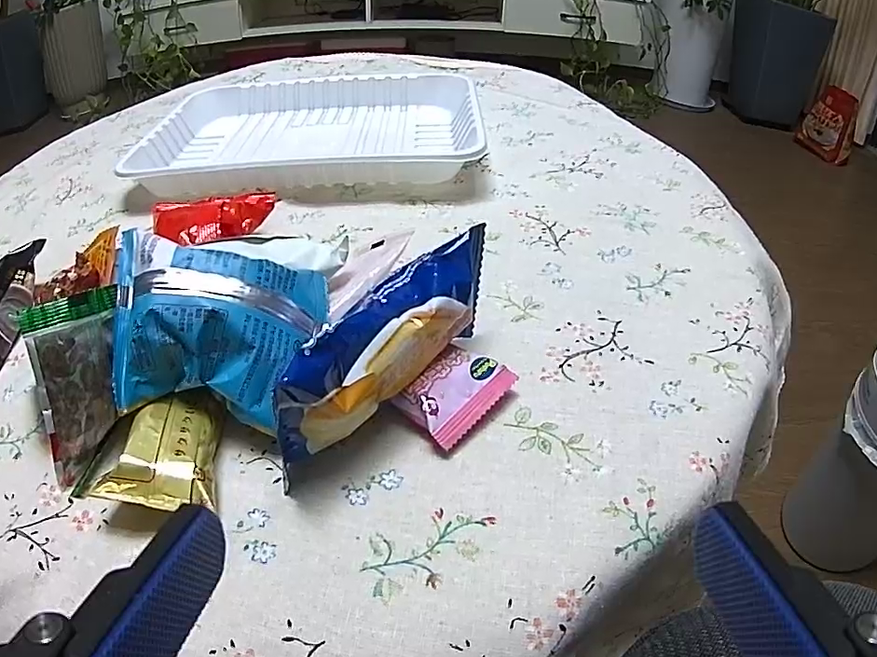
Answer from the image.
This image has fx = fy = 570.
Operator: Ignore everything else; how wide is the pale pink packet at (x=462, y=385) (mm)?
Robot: Just about 31 millimetres.
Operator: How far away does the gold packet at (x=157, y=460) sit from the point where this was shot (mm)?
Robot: I'd say 190 millimetres.
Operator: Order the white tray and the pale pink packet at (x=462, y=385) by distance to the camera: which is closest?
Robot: Looks like the pale pink packet.
